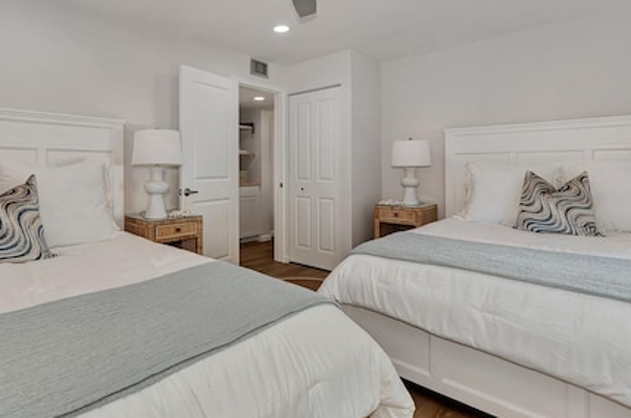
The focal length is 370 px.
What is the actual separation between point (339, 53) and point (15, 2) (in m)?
2.91

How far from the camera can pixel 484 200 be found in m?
3.15

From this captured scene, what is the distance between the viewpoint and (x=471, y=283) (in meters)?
1.84

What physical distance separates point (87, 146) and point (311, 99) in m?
2.49

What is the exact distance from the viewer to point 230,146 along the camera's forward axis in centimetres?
352

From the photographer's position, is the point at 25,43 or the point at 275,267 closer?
the point at 25,43

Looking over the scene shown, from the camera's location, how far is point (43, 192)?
184 cm

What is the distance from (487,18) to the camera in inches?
124

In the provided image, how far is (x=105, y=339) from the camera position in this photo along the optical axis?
2.93 feet

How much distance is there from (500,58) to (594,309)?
283 cm

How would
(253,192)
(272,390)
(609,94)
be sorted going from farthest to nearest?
(253,192) > (609,94) > (272,390)

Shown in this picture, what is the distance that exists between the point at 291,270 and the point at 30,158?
282 centimetres

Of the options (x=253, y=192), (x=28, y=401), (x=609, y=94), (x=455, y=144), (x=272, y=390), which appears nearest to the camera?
(x=28, y=401)

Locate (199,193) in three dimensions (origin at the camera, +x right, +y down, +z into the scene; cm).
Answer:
(-109, -15, 325)

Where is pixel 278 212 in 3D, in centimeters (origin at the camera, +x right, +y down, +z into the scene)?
(-50, 2, 457)

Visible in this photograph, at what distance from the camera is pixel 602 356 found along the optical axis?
1555mm

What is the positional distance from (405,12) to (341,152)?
152 cm

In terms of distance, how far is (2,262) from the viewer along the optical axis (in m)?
1.47

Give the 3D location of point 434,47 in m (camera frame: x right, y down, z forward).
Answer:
(1.20, -1.70, 3.86)

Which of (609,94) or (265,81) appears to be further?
(265,81)

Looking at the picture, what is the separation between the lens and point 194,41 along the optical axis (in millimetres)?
3271

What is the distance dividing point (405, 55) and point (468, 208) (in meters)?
1.91

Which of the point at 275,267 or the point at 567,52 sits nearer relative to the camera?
the point at 567,52
